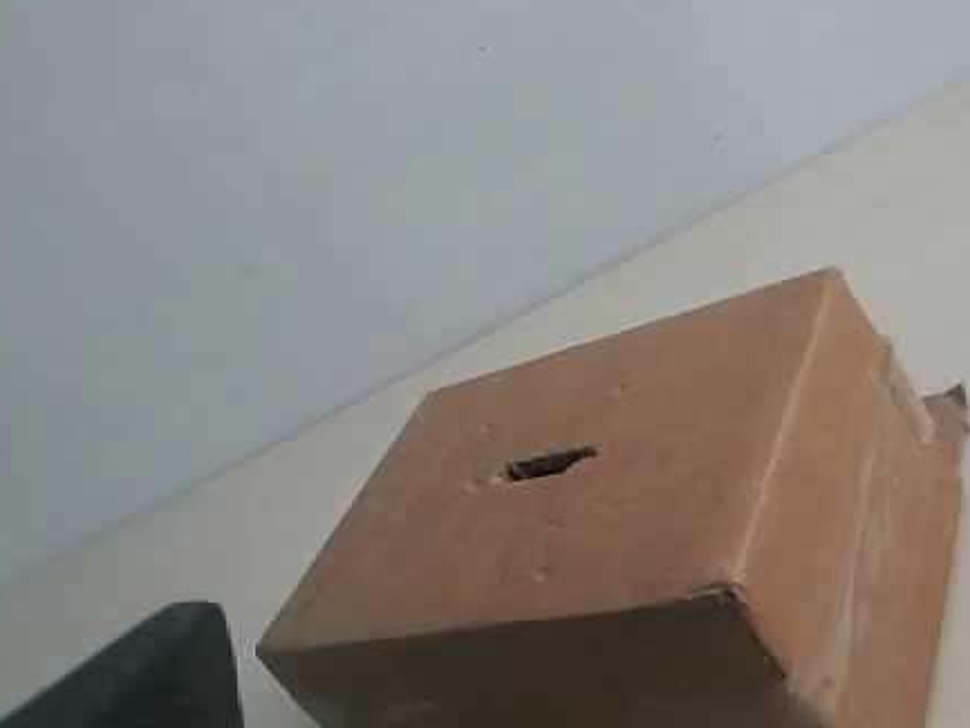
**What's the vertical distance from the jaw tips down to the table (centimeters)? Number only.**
19.1

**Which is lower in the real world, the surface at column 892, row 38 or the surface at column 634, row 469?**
surface at column 892, row 38

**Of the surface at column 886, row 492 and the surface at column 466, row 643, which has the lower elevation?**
surface at column 886, row 492

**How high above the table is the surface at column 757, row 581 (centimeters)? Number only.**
9.6

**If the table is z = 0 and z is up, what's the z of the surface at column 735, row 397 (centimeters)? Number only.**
10.6

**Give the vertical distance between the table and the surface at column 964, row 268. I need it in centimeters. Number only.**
0.0

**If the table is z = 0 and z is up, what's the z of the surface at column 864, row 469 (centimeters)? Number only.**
6.6

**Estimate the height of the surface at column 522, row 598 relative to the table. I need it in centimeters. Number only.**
10.6

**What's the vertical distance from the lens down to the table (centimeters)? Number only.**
26.7

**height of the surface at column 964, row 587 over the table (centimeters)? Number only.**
0.0

